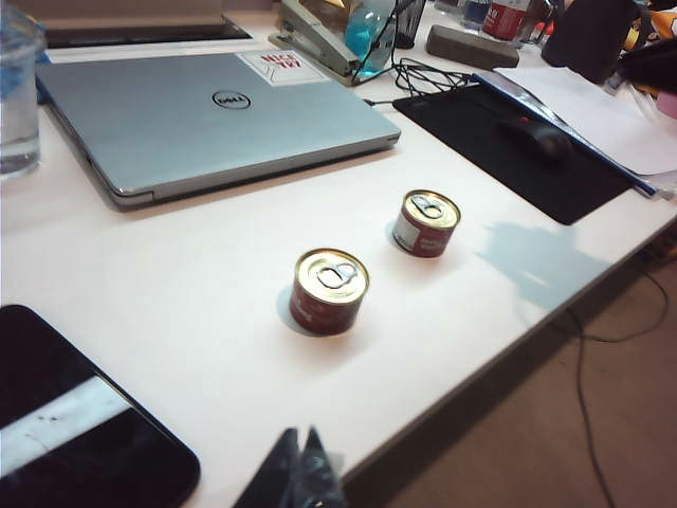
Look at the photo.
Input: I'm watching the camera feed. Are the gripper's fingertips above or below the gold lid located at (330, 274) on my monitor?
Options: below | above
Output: below
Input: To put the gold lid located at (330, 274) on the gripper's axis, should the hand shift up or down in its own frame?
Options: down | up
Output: down
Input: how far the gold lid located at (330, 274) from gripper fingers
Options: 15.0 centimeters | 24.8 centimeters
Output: 24.8 centimeters
